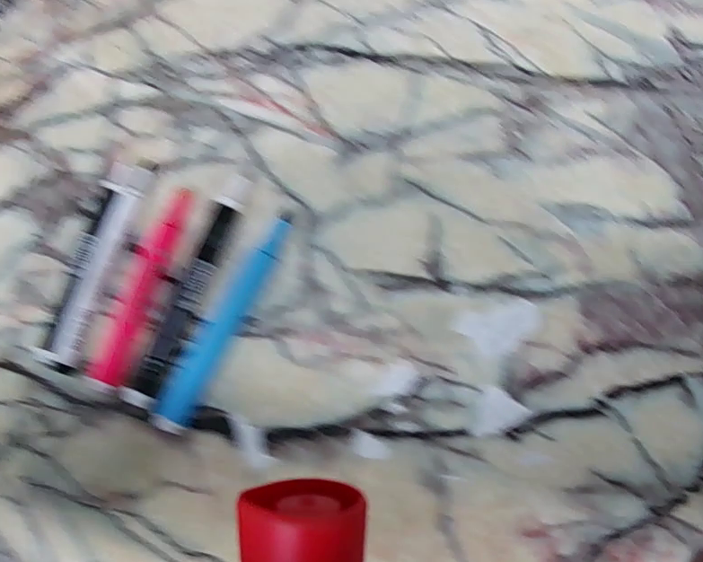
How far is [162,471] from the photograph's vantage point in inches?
10.96

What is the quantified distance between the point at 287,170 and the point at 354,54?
0.277 feet

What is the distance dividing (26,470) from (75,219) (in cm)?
16.6

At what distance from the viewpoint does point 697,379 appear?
0.698 feet

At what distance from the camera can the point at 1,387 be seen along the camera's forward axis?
0.342 metres

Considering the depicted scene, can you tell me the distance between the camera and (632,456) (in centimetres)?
21.1

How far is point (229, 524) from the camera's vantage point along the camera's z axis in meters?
0.256

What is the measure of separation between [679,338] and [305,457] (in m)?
0.170

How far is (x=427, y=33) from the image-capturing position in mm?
326

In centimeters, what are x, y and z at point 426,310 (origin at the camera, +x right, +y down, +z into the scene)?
(3.3, 1.2, 26.5)

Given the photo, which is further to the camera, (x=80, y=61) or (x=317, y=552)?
(x=80, y=61)

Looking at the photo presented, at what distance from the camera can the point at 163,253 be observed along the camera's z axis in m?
0.323

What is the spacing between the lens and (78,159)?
39.5cm

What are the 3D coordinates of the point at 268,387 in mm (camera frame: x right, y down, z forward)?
(-38, 49, 276)

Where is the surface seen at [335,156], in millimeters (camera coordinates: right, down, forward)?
(-8, -65, 313)

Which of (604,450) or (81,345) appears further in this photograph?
(81,345)

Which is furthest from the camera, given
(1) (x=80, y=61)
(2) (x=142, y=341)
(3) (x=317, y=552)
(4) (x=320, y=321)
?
(1) (x=80, y=61)

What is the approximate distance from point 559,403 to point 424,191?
118 millimetres

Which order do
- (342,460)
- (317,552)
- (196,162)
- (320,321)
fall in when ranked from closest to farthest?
(317,552) → (342,460) → (320,321) → (196,162)

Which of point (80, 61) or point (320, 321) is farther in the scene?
point (80, 61)

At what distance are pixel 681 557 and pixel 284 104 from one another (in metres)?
0.307

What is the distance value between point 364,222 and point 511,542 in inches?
6.34

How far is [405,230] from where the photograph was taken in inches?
11.12
